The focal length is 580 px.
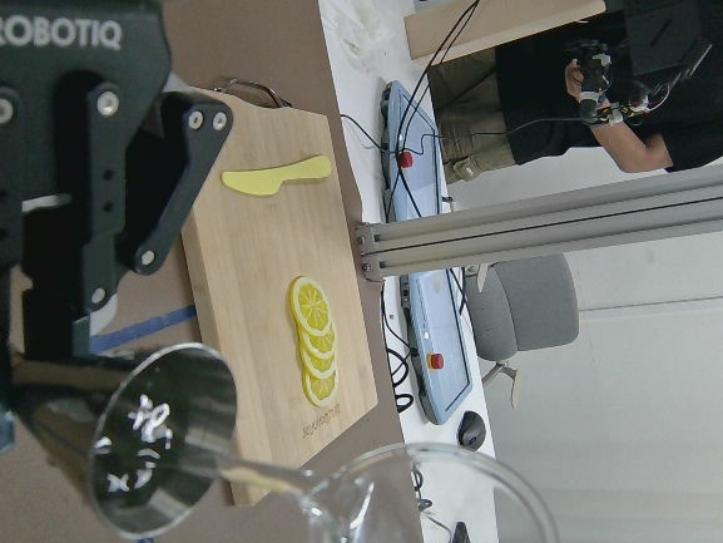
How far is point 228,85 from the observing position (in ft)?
1.66

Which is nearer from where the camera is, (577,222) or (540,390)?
(577,222)

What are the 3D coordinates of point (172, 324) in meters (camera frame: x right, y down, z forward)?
(-0.138, 0.039, 0.426)

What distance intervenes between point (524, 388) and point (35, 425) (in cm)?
267.8

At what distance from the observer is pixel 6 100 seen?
11.8cm

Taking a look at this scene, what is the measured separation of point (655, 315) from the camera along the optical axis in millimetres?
2333

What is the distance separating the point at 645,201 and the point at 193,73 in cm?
42.8

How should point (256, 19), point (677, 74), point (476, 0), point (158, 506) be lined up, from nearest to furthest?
point (158, 506) < point (256, 19) < point (677, 74) < point (476, 0)

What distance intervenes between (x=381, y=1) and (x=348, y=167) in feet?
2.02

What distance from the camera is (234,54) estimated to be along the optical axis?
53.6cm

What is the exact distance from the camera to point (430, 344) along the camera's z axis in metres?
1.06

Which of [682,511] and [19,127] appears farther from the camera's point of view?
[682,511]

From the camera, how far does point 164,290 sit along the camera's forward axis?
0.42 metres

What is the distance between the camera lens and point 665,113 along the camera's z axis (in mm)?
1407

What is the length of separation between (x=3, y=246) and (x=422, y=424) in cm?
98.5

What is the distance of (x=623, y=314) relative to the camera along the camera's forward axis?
2389 millimetres

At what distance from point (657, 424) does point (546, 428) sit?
1.507 ft

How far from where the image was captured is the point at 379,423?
2.264ft

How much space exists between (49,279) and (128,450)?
0.05 m

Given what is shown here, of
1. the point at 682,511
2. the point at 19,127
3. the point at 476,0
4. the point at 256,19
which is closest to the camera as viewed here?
the point at 19,127

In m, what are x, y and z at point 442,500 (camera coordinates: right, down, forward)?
(0.022, 0.062, 0.156)

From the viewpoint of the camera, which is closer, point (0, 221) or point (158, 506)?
point (0, 221)

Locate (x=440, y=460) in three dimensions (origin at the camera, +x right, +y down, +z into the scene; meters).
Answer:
(0.022, 0.054, 0.163)
